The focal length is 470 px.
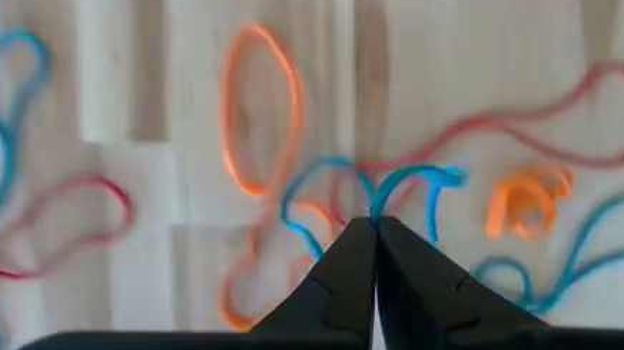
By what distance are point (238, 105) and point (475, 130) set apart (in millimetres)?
108

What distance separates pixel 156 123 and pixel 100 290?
0.286 feet

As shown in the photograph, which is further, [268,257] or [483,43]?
[268,257]

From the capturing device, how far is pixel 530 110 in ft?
0.651

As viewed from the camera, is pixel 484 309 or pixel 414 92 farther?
pixel 414 92

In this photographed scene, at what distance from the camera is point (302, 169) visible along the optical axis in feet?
0.703

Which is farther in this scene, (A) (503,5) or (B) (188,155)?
(B) (188,155)

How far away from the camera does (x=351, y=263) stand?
79 mm

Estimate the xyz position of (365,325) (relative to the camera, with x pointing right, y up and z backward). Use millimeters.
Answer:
(7, -20, -61)

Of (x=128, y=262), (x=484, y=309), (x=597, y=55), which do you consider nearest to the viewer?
(x=484, y=309)

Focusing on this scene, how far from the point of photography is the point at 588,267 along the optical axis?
7.95 inches

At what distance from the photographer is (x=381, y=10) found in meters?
0.203

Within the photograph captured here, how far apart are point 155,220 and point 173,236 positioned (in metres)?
0.012

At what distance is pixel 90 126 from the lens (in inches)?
8.88

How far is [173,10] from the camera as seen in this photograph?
215 mm

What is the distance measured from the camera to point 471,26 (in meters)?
0.198

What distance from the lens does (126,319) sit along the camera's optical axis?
233 millimetres

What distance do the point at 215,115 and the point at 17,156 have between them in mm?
101

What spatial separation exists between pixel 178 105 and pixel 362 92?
8.6cm

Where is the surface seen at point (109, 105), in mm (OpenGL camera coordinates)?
(-96, 33, -223)

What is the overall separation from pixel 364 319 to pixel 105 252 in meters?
0.201

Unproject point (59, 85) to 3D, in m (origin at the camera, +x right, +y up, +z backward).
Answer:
(-0.121, 0.043, -0.226)

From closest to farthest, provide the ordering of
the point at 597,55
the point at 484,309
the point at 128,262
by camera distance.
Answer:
1. the point at 484,309
2. the point at 597,55
3. the point at 128,262
